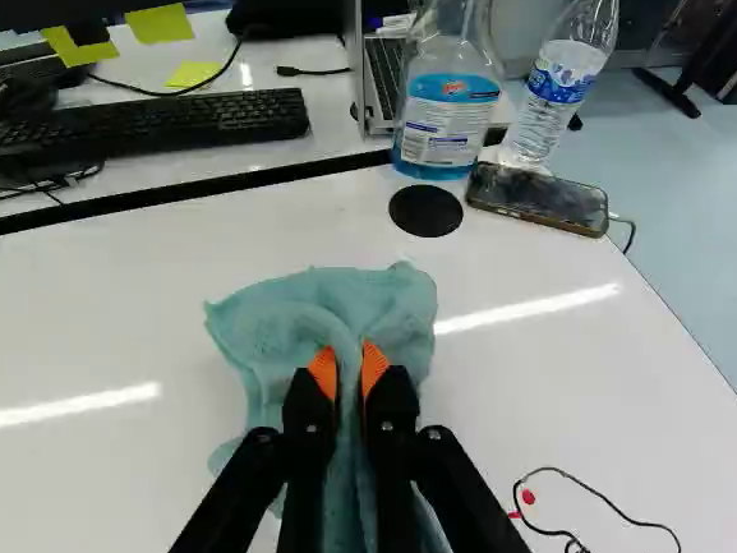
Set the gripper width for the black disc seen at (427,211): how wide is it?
91 millimetres.
